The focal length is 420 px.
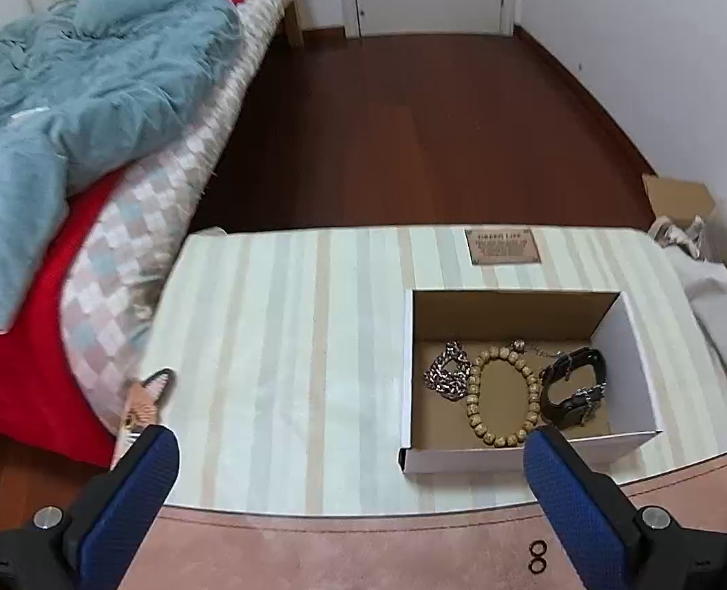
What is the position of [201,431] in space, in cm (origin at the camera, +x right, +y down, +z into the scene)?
(-13.6, 11.5, 32.5)

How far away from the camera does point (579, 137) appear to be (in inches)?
51.88

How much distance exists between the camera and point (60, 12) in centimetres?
124.1

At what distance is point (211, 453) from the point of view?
31.3cm

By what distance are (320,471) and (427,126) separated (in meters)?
1.309

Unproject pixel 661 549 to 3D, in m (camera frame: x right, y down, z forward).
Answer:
(0.056, 0.047, 0.053)

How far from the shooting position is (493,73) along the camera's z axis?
1.642 meters

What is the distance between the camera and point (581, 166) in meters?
1.214

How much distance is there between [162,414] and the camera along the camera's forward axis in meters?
0.336

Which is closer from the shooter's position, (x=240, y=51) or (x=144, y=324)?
(x=144, y=324)

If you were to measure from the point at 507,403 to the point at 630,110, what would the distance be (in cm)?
135.0

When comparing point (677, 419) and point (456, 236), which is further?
point (456, 236)

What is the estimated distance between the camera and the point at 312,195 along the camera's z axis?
1170mm

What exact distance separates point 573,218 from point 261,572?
1.133 meters

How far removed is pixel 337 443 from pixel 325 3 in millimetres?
2266

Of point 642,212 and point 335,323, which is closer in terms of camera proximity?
point 335,323

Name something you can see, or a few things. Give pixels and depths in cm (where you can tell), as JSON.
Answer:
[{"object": "silver chain", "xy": [446, 371]}, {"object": "wooden bead bracelet", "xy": [504, 395]}, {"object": "black strap watch", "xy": [573, 388]}, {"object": "blue blanket", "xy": [56, 100]}, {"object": "open white cardboard box", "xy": [639, 361], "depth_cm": 26.1}]

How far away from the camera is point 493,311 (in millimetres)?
321
